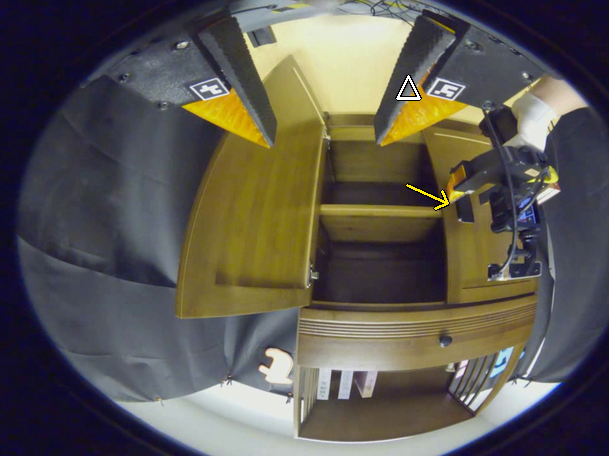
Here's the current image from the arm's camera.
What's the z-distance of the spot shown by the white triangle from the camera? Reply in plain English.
The camera sees the spot shown by the white triangle at a depth of 65 mm.
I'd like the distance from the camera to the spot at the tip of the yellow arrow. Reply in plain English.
Measured from the camera, the spot at the tip of the yellow arrow is 369 mm away.
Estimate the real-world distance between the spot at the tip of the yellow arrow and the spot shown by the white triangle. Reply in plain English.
The vector from the spot at the tip of the yellow arrow to the spot shown by the white triangle has a length of 403 mm.
